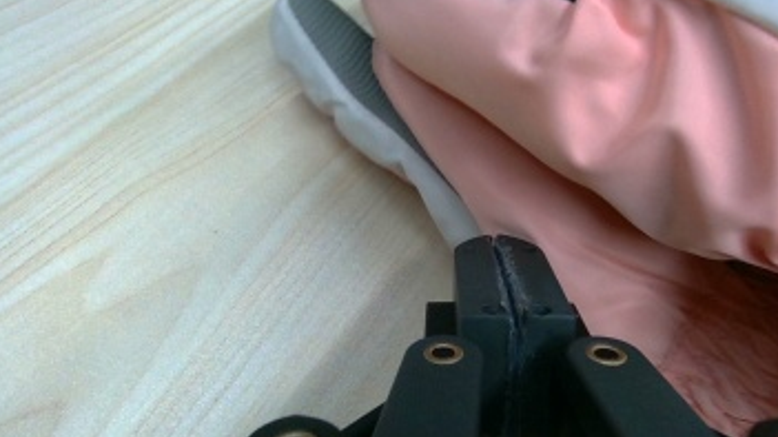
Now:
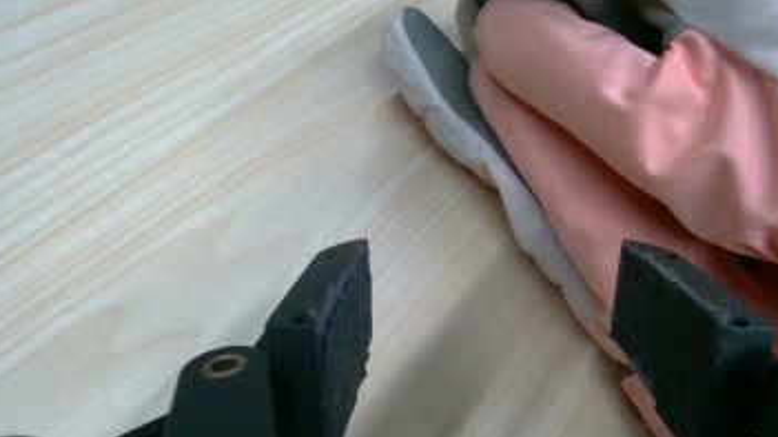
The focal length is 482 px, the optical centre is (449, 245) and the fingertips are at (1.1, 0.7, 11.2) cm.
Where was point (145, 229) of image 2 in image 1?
out of view
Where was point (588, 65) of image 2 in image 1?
[483, 24]
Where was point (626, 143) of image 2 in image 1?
[542, 125]
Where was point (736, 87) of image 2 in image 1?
[683, 30]
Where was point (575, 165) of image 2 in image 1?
[506, 159]
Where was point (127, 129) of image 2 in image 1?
out of view
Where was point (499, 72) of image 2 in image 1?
[394, 49]
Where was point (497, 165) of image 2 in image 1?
[415, 164]
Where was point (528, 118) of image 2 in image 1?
[444, 105]
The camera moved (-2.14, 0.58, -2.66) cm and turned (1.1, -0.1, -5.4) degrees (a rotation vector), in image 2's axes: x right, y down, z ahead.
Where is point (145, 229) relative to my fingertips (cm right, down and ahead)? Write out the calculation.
Match in image 1: out of view, so can't triangulate
Depth by eye ≈ 14.5 cm
Right of the camera ≈ -9.3 cm
Down from the camera ≈ -0.5 cm
Offset = (right, down, depth) - fingertips = (-9.3, -0.5, 14.5) - (1.1, 0.7, 11.2) = (-10.4, -1.2, 3.3) cm
Would closing now pinch that exact spot? no
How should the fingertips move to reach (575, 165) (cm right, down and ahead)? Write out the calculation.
Match in image 1: (506, 159)
Lens distortion: small
Without the rotation = (506, 159) rotated by (-1.1, 0.1, 5.4) degrees = (514, 174)
Shift in x = 514 - 575 = -61 px
Pixels from centre = 514 - 449 = 65 px
Depth = (focal length × move right - pixels from centre × move ahead) / shift = (482 × (-2.14) - 65 × (-2.66)) / (-61) = (-1031.48 - (-172.9)) / (-61) = -858.58 / (-61) = 14.1 cm
Right of the camera = (x - centre x) × depth / focal length = (575 - 449) × 14.1 / 482 = 3.7 cm
Down from the camera = (y - centre y) × depth / focal length = (165 - 245) × 14.1 / 482 = -2.3 cm
Offset = (right, down, depth) - fingertips = (3.7, -2.3, 14.1) - (1.1, 0.7, 11.2) = (2.6, -3.0, 2.9) cm
Would closing now pinch that exact spot? no
